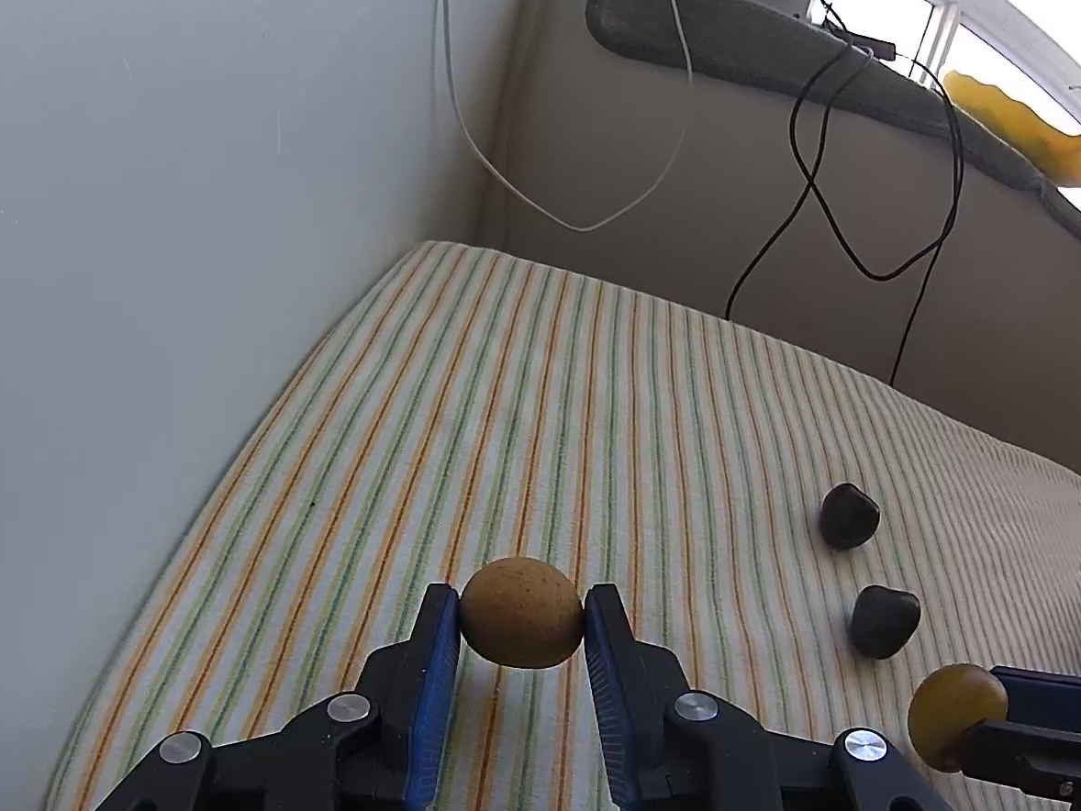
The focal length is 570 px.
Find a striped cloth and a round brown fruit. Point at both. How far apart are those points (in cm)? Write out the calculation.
Striped cloth: at (533, 396), depth ≈ 20.9 cm
Round brown fruit: at (523, 625), depth ≈ 11.4 cm
Difference in the image plane ≈ 5.7 cm
Depth difference = 20.9 − 11.4 = 9.5 cm
Straight-line distance = √(difference in the image plane² + depth difference²) = √(5.7² + 9.5²) = 11.1 cm
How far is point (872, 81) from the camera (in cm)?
30.2
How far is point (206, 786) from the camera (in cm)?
6.1
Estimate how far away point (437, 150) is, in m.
0.27
